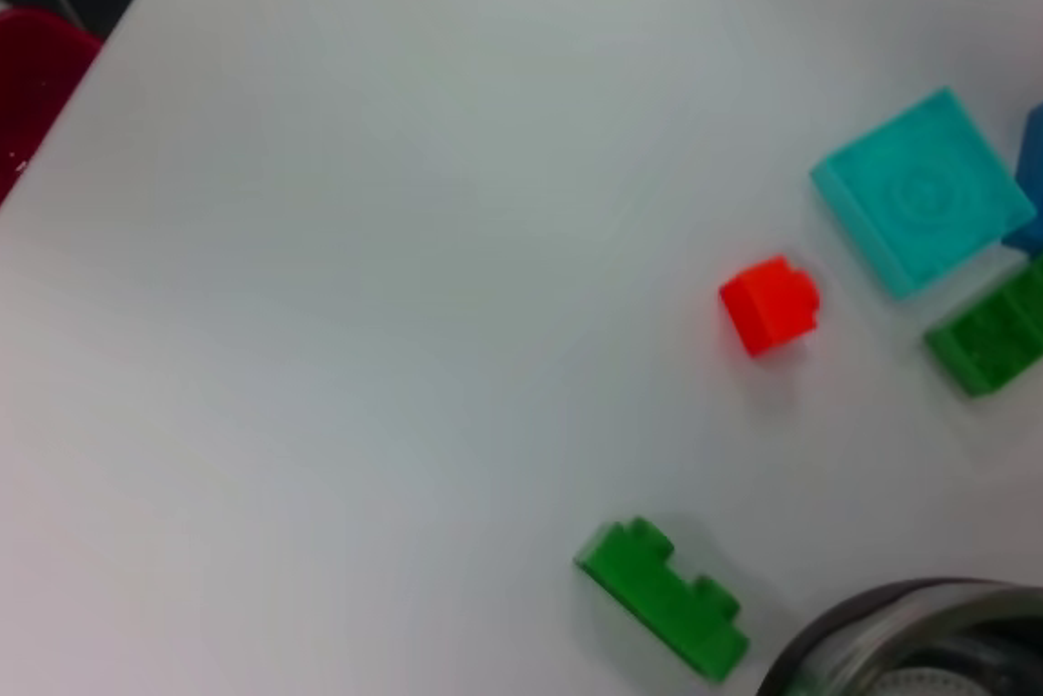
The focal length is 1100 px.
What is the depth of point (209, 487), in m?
0.208
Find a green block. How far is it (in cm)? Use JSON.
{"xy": [689, 618], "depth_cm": 20.0}
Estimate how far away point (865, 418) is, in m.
0.220
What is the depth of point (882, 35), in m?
0.241
